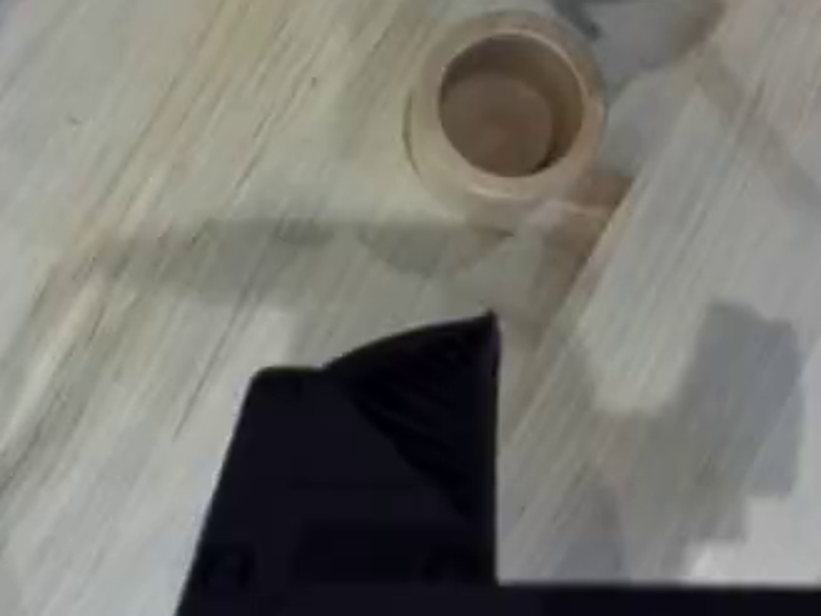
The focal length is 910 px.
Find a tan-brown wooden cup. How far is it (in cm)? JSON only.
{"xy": [507, 96], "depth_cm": 32.1}
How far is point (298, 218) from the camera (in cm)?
32.2
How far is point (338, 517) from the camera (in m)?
0.148
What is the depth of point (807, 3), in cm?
34.8
